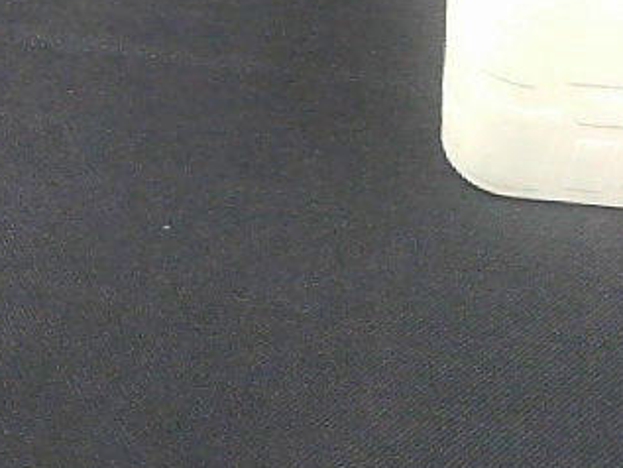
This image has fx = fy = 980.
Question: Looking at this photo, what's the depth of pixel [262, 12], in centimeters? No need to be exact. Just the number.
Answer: 50

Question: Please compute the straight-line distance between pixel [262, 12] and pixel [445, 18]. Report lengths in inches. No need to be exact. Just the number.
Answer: 4

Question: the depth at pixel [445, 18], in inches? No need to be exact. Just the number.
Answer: 20

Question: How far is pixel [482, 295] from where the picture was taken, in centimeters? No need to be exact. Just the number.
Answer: 41

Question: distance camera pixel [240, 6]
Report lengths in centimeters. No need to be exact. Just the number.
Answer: 50

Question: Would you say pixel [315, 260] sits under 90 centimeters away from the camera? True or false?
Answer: true

